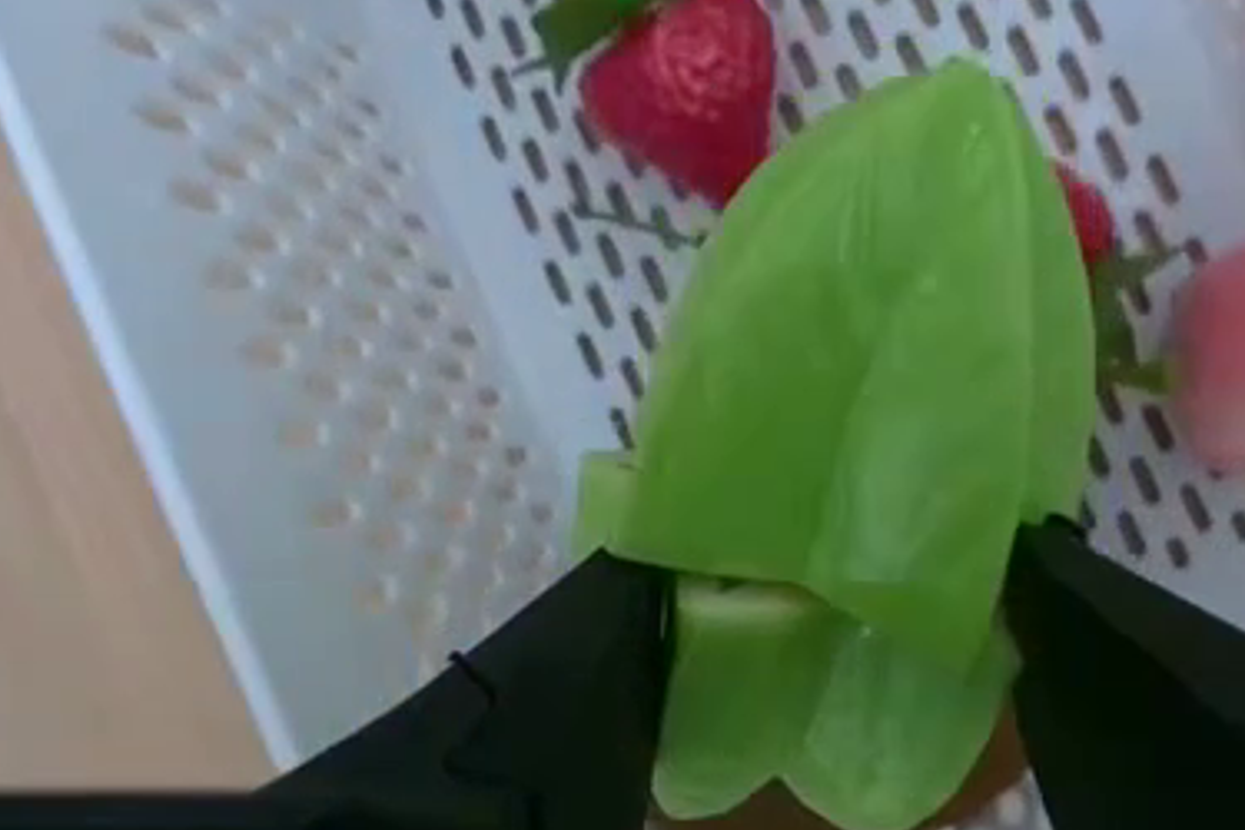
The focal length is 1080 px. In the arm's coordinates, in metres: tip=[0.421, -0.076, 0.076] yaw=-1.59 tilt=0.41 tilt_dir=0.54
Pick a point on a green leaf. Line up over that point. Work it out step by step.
Green leaf: pixel (864, 449)
Going straight down, the gripper lands at: (831, 571)
Gap right in the image ≈ 0.005 m
Gap up in the image ≈ 0.013 m
Image right, in the arm's axes = (cos(yaw), sin(yaw)) = (cos(-1.59), sin(-1.59)) = (-0.019, -1.000)
Image up, in the arm's axes = (-sin(yaw), cos(yaw)) = (1.000, -0.019)
Move = gap right × image right + gap up × image up = 0.005 × (-0.019, -1.000) + 0.013 × (1.000, -0.019) = (0.013, -0.005) m
New position = tip + move = (0.421, -0.076) + (0.013, -0.005) = (0.434, -0.081) m
Distance to move = √(0.013² + (-0.005)²) = 0.014 m
Lined up before moving (within 0.02 m)? 0.014 < 0.02, so yes
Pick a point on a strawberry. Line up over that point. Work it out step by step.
Strawberry: pixel (678, 68)
Going straight down, the gripper lands at: (831, 571)
Gap right in the image ≈ -0.029 m
Gap up in the image ≈ 0.064 m
Image right, in the arm's axes = (cos(yaw), sin(yaw)) = (cos(-1.59), sin(-1.59)) = (-0.019, -1.000)
Image up, in the arm's axes = (-sin(yaw), cos(yaw)) = (1.000, -0.019)
Move = gap right × image right + gap up × image up = -0.029 × (-0.019, -1.000) + 0.064 × (1.000, -0.019) = (0.065, 0.028) m
New position = tip + move = (0.421, -0.076) + (0.065, 0.028) = (0.486, -0.048) m
Distance to move = √(0.065² + 0.028²) = 0.071 m
Lined up before moving (within 0.02 m)? 0.071 ≥ 0.02, so no
